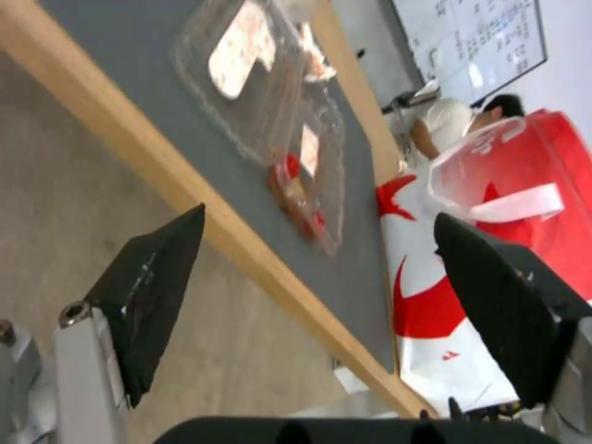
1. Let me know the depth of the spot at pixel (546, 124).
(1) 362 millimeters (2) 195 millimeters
(1) 362 millimeters
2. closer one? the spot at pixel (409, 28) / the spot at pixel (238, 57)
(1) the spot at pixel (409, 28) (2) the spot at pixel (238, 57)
(2) the spot at pixel (238, 57)
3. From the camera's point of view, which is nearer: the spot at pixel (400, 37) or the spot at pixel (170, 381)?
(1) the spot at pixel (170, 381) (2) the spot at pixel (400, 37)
(1) the spot at pixel (170, 381)
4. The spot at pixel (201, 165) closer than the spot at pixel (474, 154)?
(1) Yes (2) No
(1) Yes
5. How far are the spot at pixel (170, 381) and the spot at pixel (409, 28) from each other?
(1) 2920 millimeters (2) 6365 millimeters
(1) 2920 millimeters
